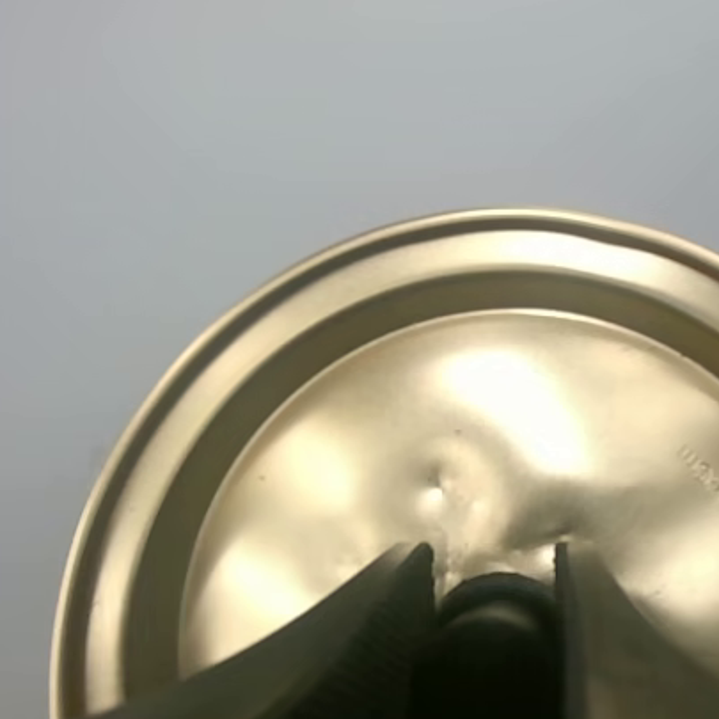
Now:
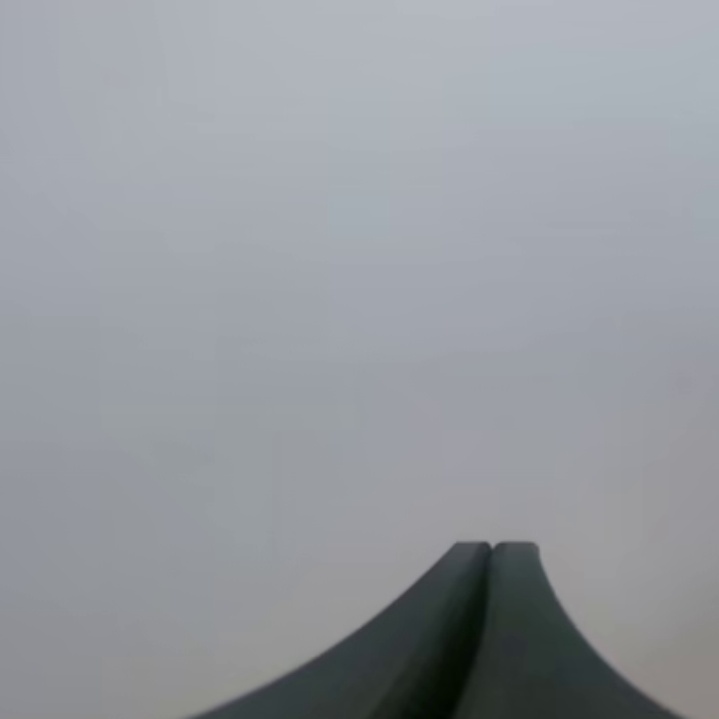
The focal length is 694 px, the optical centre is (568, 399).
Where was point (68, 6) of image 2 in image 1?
[13, 466]
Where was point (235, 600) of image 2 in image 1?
out of view
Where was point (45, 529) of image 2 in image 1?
out of view
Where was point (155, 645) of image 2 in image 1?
out of view
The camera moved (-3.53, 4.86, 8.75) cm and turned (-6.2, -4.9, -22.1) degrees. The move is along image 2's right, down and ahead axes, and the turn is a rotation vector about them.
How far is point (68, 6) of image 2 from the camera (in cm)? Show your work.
Match in image 1: (13, 466)
Lens distortion: too large to triangulate
Depth: about 25.9 cm
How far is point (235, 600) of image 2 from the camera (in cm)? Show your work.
Match in image 1: out of view, so can't triangulate
Depth: about 41.0 cm
